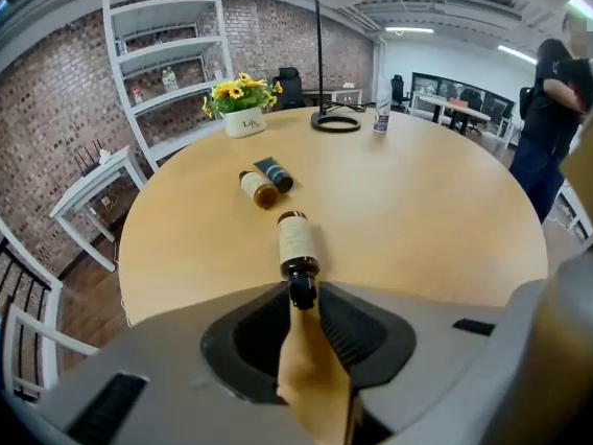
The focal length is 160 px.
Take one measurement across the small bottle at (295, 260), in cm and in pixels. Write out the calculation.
Actual span ≈ 2.9 cm
Opposite edges: (280, 264), (315, 256)
Apparent span = √((315 - 280)² + (264 - 256)²) = 36 px
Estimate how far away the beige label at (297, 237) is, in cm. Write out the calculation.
Actual span ≈ 2.7 cm
Opposite edges: (279, 240), (311, 236)
Apparent span = √((311 - 279)² + (240 - 236)²) = 32 px
Depth = focal length × actual span / apparent span = 160 × 2.7 / 32 = 13.5 cm
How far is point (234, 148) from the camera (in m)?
0.384
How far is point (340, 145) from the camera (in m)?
0.333
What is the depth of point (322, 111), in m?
0.513
